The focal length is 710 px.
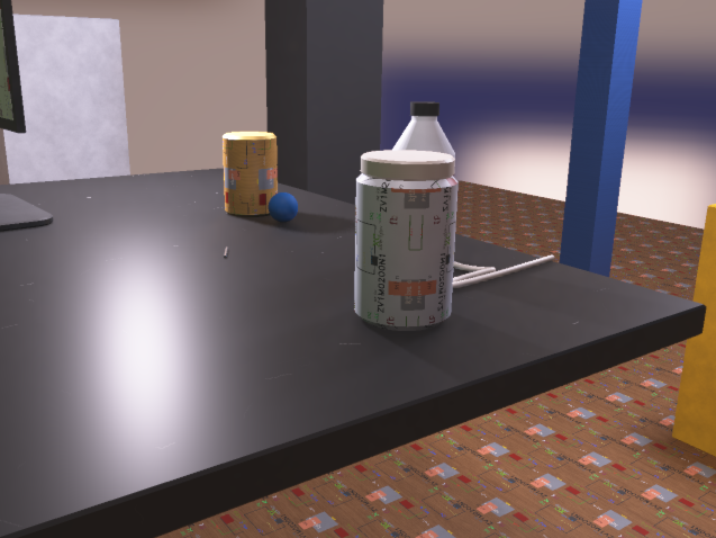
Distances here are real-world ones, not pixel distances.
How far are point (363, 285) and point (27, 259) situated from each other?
0.402m

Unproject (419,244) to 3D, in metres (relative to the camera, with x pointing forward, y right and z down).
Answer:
(0.545, 0.048, -0.019)

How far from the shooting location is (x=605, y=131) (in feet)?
7.878

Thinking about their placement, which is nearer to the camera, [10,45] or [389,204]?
[389,204]

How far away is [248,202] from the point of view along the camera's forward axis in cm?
96.7

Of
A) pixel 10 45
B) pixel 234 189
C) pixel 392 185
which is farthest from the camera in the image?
pixel 234 189

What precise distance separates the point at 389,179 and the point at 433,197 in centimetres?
3.6

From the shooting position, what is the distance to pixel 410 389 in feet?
1.533

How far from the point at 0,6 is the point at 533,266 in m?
0.578

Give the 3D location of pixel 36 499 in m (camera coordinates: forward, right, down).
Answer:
(0.345, -0.156, 0.112)

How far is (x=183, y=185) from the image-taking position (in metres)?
1.221

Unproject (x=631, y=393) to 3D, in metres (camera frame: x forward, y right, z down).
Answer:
(2.449, 0.944, 0.429)

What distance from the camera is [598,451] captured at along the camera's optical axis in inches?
81.61

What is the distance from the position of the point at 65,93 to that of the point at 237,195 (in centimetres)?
164.5

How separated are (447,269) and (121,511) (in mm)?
313

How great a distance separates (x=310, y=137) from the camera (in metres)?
2.312

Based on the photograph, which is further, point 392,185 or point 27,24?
point 27,24

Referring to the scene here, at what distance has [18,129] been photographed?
2.237ft

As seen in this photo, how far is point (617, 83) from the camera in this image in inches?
93.71

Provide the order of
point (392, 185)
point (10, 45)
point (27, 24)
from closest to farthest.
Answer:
point (392, 185)
point (10, 45)
point (27, 24)

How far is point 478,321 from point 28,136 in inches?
83.16

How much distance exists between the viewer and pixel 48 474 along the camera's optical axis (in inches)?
14.40

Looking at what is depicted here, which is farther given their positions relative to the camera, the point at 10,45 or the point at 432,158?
the point at 10,45
